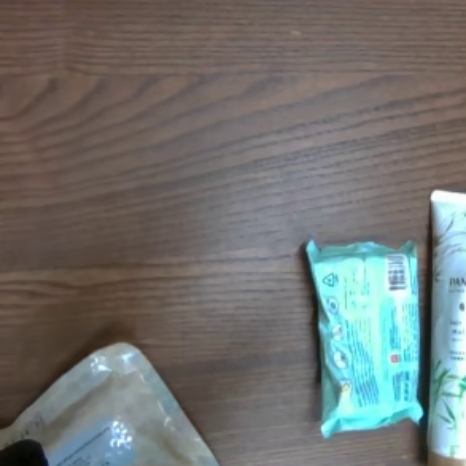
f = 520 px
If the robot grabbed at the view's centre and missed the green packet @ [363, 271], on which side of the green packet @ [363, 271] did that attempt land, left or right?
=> left
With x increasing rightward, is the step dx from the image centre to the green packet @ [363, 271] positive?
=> yes
